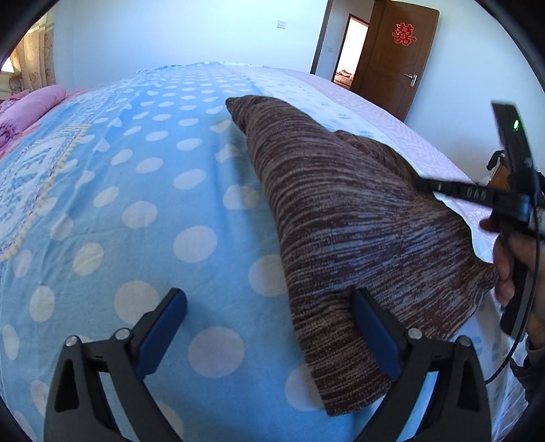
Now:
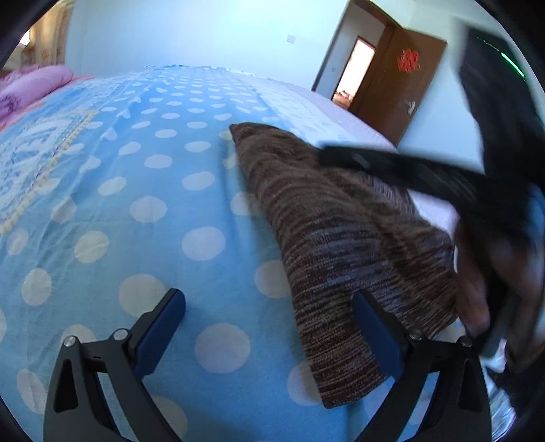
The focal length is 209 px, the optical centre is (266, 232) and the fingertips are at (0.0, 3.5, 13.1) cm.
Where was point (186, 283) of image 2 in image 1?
[181, 286]
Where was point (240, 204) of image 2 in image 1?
[233, 198]
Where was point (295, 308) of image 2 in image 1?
[293, 312]
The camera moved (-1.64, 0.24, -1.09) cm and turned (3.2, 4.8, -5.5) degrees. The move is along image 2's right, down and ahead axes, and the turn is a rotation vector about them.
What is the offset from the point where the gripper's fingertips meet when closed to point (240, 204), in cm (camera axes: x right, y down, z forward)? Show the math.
In image 1: (233, 198)
Lens distortion: small
Corrected for the turn = (233, 198) rotated by (-3.2, -4.8, 5.5) degrees = (218, 206)
Disparity in x = 218 - 240 = -22 px
Pixels from centre = 218 - 266 = -48 px
Depth = (focal length × move right - pixels from centre × move ahead) / disparity = (209 × (-1.64) - (-48) × (-1.09)) / (-22) = (-342.76 - 52.32) / (-22) = -395.08 / (-22) = 18.0 cm
Right of the camera = (x - centre x) × depth / focal length = (240 - 266) × 18.0 / 209 = -2.2 cm
Down from the camera = (y - centre y) × depth / focal length = (204 - 232) × 18.0 / 209 = -2.4 cm
Offset = (right, down, depth) - fingertips = (-2.2, -2.4, 18.0) - (0.0, 3.5, 13.1) = (-2.2, -5.9, 4.9) cm
Is that point where the fingertips would close? no
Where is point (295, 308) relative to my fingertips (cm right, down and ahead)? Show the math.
In image 1: (293, 312)
Lens distortion: small
Corrected for the turn = (293, 312) rotated by (-3.2, -4.8, 5.5) degrees = (267, 327)
Disparity in x = 267 - 295 = -28 px
Pixels from centre = 267 - 266 = 1 px
Depth = (focal length × move right - pixels from centre × move ahead) / disparity = (209 × (-1.64) - 1 × (-1.09)) / (-28) = (-342.76 - (-1.09)) / (-28) = -341.67 / (-28) = 12.2 cm
Right of the camera ≈ 1.8 cm
Down from the camera ≈ 4.7 cm
Offset = (right, down, depth) - fingertips = (1.8, 4.7, 12.2) - (0.0, 3.5, 13.1) = (1.8, 1.2, -0.9) cm
Is that point where the fingertips would close? yes
